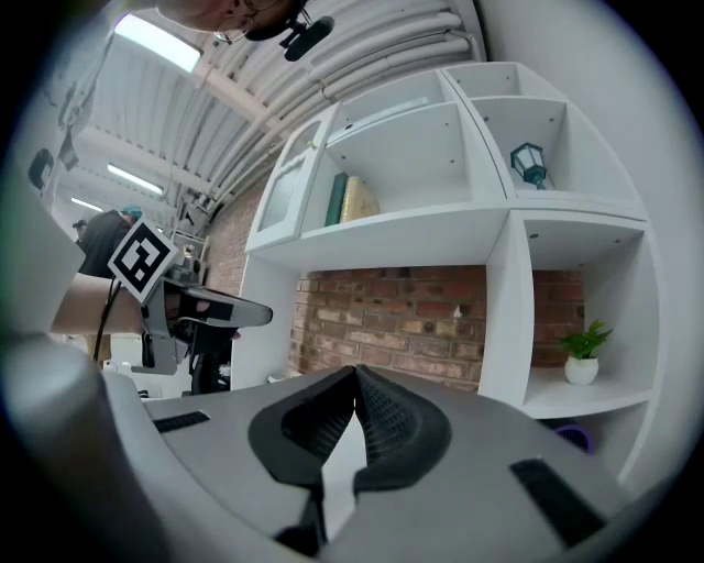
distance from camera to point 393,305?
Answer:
about 56.7 centimetres
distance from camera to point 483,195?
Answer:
about 26.5 centimetres
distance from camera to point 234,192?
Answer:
about 207.0 centimetres
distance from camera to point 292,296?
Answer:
about 71.9 centimetres
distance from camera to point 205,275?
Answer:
about 209.3 centimetres
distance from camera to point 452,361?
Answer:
about 43.0 centimetres
